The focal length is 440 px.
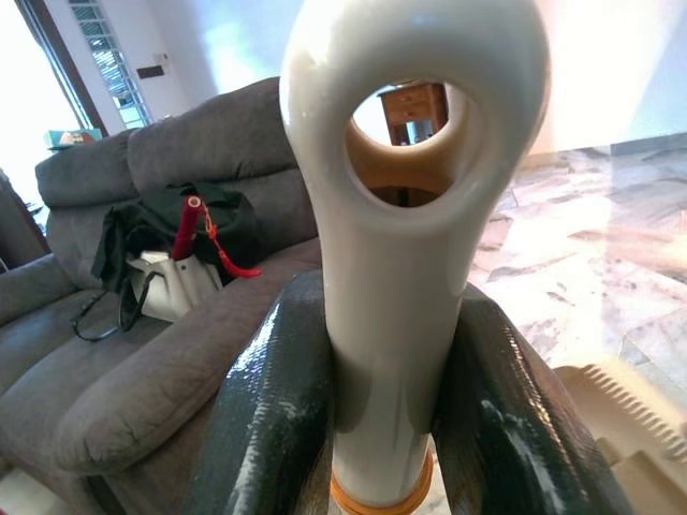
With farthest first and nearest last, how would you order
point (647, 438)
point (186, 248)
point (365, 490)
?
point (186, 248)
point (647, 438)
point (365, 490)

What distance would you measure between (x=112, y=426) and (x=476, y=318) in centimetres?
72.4

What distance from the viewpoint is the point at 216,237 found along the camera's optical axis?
90.5 cm

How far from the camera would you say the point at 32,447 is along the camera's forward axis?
0.88 metres

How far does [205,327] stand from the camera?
0.83m

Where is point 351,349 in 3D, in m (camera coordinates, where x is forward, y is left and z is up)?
(0.066, -0.001, -0.014)

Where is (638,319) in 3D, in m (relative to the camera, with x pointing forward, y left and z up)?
(1.223, -0.821, -0.186)

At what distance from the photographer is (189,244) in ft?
3.12

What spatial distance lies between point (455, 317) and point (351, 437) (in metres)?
0.03

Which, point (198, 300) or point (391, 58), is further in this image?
point (198, 300)

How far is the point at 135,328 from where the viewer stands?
3.501ft

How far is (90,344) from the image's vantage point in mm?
1059

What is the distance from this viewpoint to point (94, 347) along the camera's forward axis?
3.413 feet

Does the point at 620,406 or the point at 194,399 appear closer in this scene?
the point at 620,406

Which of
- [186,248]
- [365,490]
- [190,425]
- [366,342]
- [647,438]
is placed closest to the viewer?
[366,342]

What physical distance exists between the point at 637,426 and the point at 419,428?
0.53 metres

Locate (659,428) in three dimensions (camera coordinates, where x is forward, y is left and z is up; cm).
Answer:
(45.7, -32.9, -18.4)

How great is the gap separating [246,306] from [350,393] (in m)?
0.82

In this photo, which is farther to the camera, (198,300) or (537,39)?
(198,300)

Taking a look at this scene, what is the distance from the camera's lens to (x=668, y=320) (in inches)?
46.69

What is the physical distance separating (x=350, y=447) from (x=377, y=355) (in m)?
0.03

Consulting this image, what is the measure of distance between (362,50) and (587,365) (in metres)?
0.55

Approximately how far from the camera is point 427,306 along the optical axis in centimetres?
6.1
